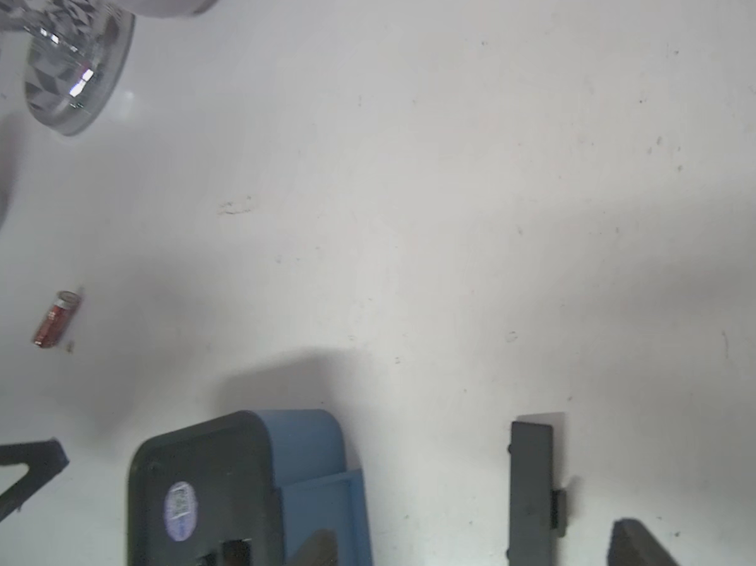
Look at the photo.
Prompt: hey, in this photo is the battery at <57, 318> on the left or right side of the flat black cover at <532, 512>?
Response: left

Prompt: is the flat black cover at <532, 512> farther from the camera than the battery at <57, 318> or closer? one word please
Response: closer

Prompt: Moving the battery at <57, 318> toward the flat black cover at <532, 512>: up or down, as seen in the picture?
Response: down

